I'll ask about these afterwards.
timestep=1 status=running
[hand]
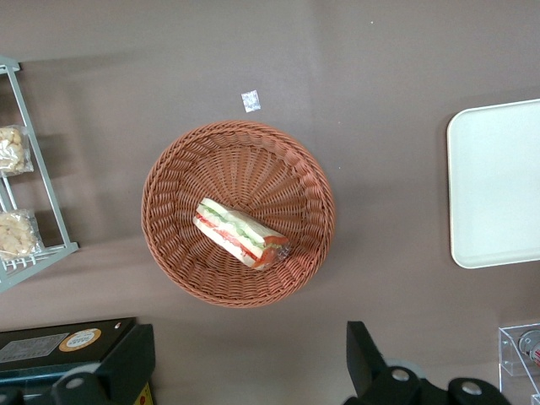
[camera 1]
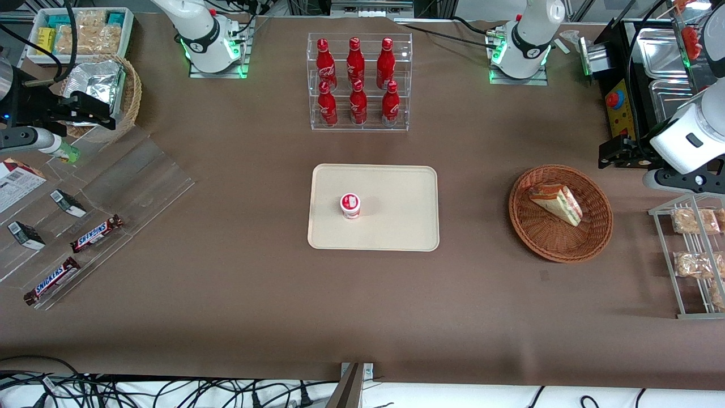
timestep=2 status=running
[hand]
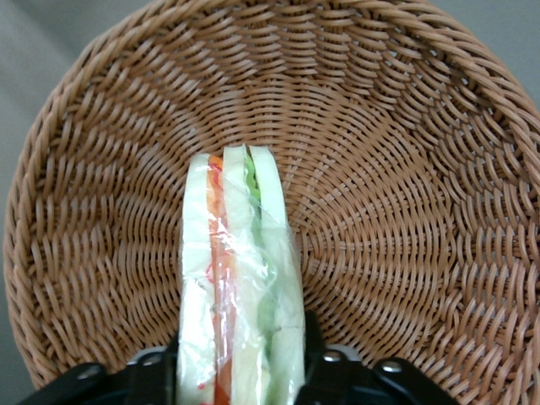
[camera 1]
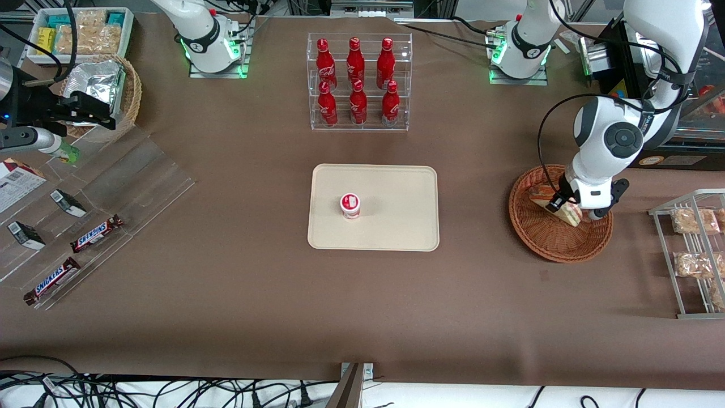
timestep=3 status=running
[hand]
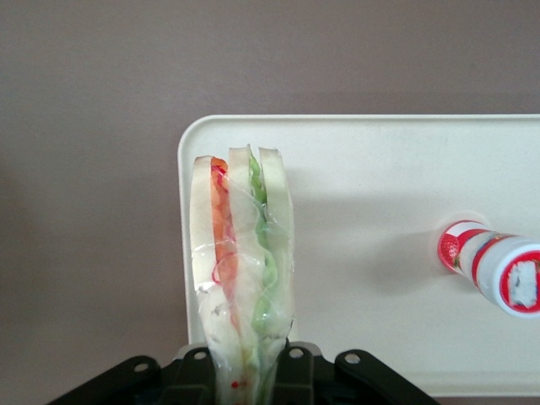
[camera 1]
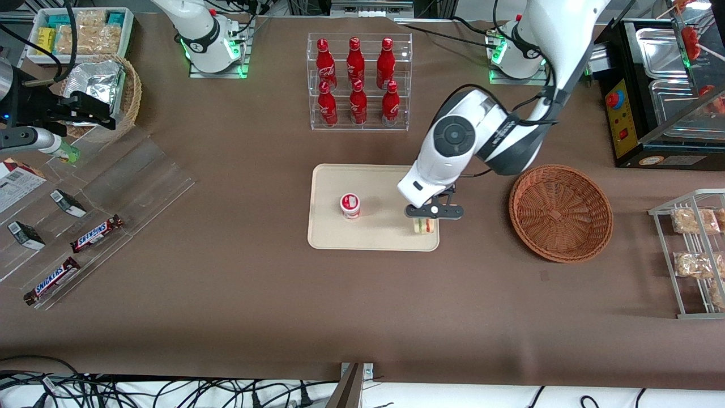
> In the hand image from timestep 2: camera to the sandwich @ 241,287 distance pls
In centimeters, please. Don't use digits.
thirteen centimetres
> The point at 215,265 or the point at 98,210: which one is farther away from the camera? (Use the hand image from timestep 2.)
the point at 98,210
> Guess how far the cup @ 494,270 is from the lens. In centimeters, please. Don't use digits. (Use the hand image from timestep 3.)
twenty-two centimetres
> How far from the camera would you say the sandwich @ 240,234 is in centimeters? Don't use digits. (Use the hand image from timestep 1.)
forty-five centimetres
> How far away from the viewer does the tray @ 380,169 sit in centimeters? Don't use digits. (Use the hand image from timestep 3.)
twenty-nine centimetres
